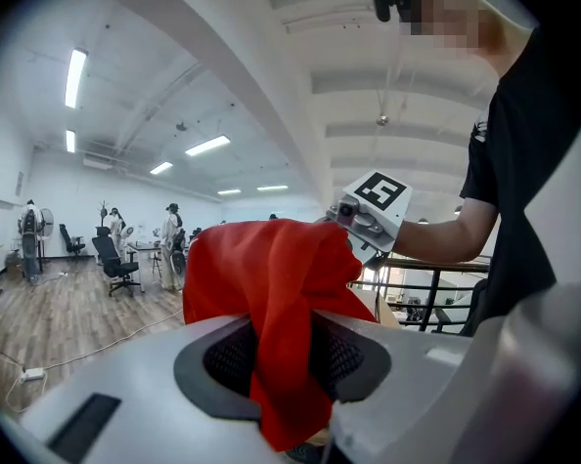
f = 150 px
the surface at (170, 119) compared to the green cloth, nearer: Can't see any green cloth.
